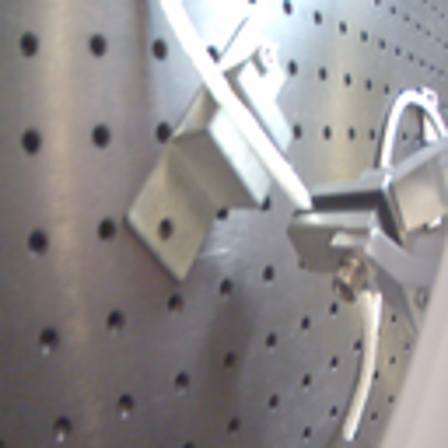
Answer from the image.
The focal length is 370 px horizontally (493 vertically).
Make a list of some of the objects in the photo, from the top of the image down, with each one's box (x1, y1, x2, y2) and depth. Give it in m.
1. white cable: [161, 0, 312, 210]; 0.121 m
2. metal bracket: [126, 46, 290, 280]; 0.134 m
3. white cable: [378, 88, 448, 168]; 0.252 m

